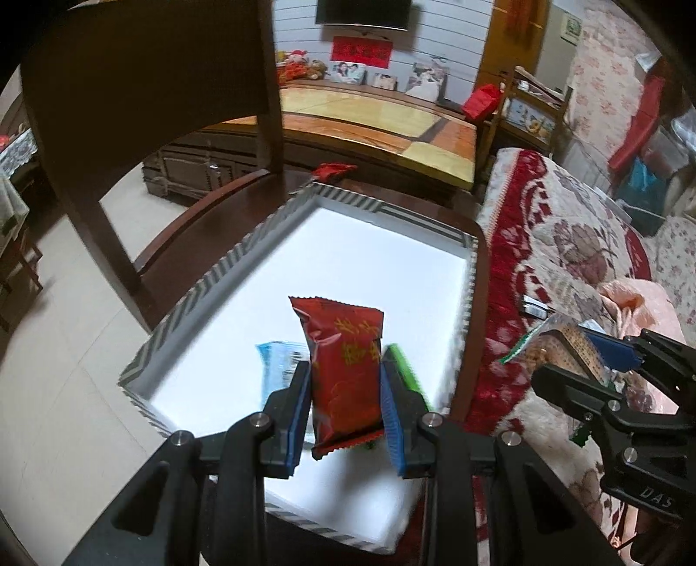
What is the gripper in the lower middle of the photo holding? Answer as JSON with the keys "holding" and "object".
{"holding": true, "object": "red snack packet"}

I want to know how far the light blue packet at (279, 361) is from the camera. Report lengths in centimetres.
18.6 cm

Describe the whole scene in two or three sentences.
The photo shows a living room with a pale tiled floor, a dark wooden chair and a seat covered in red and white floral fabric. A shallow white box with a striped rim sits on the chair, with a few packets in or above it. Behind it are a long wooden cabinet with pictures and toys on top and a dark screen on the wall.

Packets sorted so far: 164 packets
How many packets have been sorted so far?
So far, 164 packets have been sorted.

Find the distance between the white box at (348, 244) and the camera. Report lengths in centimetres.
31.0 cm

